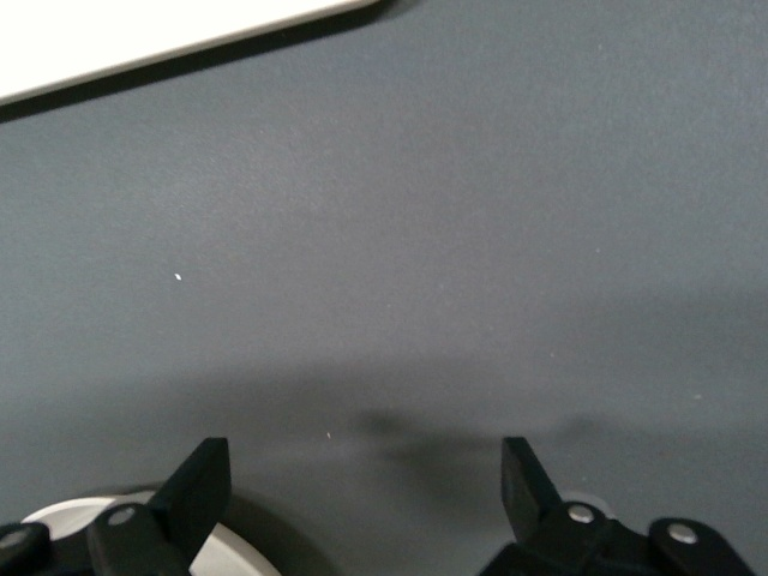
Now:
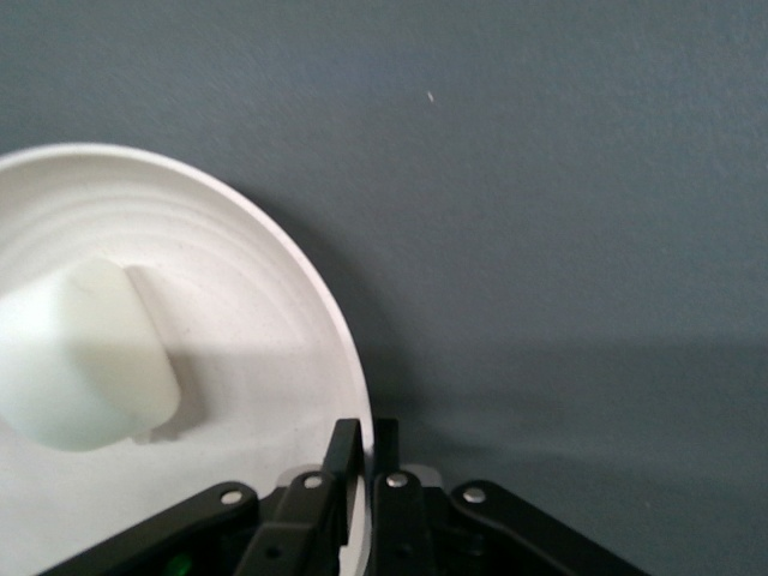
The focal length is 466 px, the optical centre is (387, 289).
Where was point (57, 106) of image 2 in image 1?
[73, 443]
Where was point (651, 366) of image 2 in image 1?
out of view
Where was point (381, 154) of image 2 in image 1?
[301, 474]
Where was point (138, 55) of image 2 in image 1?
[123, 408]
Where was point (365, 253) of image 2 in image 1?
[301, 544]
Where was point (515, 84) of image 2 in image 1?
[388, 423]
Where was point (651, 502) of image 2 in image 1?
out of view
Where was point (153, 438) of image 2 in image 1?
out of view
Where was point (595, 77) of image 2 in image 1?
[446, 416]
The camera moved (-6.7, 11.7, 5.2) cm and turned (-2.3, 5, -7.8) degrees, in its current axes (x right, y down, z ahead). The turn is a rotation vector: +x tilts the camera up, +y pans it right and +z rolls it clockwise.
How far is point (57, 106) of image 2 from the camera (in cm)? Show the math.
In image 1: (73, 443)
Lens distortion: small
Corrected for the turn = (73, 443) rotated by (2.3, -5, 7.8) degrees = (-4, 383)
Disparity in y = 383 - 106 = 277 px
Pixels from centre = 383 - 289 = 94 px
Depth = (focal length * move down - pixels from centre * move ahead) / disparity = (466 * 11.7 - 94 * 5.2) / 277 = (5452.2 - 488.8) / 277 = 4963.4 / 277 = 17.9 cm
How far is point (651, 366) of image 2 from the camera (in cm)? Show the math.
In image 1: out of view, so can't triangulate
Depth ≈ 15.7 cm
